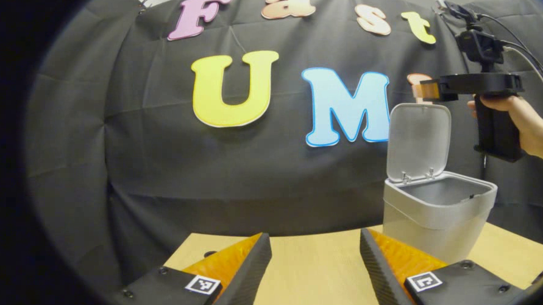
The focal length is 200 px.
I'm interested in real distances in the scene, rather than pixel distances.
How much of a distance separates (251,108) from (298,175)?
299 mm

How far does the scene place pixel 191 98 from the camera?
2.111 feet

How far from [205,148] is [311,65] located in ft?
1.63

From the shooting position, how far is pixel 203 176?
2.167ft

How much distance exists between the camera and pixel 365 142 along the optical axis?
63.0cm

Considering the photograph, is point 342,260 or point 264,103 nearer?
point 342,260

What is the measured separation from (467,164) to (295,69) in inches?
38.60

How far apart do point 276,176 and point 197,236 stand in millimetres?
427

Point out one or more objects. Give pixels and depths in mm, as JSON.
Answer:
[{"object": "grey garbage bin", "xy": [436, 217], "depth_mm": 198}, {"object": "wooden table", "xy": [314, 290], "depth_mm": 354}]

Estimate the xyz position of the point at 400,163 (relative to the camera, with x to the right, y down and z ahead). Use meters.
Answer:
(0.284, 0.029, 0.364)

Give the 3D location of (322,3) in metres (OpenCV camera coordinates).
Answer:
(0.179, -0.743, 0.599)

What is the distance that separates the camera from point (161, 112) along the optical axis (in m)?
0.65

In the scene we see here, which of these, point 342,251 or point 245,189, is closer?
point 342,251

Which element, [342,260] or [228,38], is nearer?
[342,260]

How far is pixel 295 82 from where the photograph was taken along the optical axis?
62.9cm

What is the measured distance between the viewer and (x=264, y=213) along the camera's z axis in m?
0.67

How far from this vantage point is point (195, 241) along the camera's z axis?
0.63 meters

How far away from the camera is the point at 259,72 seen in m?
0.63
